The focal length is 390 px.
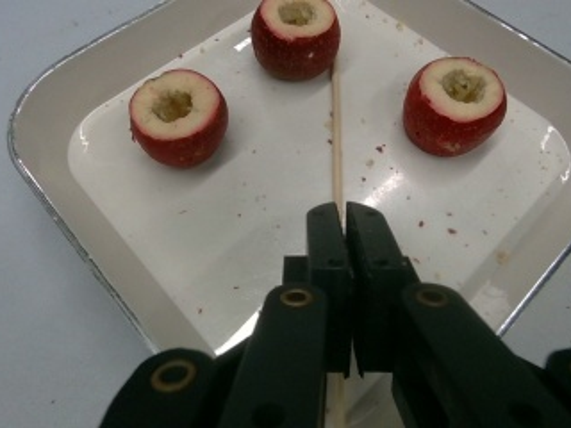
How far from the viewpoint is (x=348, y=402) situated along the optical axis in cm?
9.5

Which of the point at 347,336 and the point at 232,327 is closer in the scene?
the point at 347,336

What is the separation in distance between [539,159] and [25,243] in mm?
169

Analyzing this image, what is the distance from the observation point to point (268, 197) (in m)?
0.123

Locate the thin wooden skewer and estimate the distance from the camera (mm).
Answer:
[336, 134], 132 mm

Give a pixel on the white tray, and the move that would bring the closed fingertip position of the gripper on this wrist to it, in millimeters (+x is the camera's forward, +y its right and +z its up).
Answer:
(57, 193), offset (4, -81, 14)

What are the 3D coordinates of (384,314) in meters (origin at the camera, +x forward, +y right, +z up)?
(0.073, 0.019, -0.019)

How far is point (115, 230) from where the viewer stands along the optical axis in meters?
0.120

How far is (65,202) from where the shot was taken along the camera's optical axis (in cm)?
11.5

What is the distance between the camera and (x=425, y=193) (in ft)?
0.400

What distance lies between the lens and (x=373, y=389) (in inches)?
3.69

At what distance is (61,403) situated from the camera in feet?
0.339

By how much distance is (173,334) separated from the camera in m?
0.101

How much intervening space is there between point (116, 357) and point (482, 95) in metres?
0.131

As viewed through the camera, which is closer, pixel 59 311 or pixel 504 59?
pixel 59 311

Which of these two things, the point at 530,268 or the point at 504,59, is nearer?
the point at 530,268

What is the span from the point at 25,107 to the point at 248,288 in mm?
89

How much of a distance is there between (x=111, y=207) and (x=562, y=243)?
13.2 centimetres

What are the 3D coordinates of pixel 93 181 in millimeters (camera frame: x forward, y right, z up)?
(129, -63, 11)
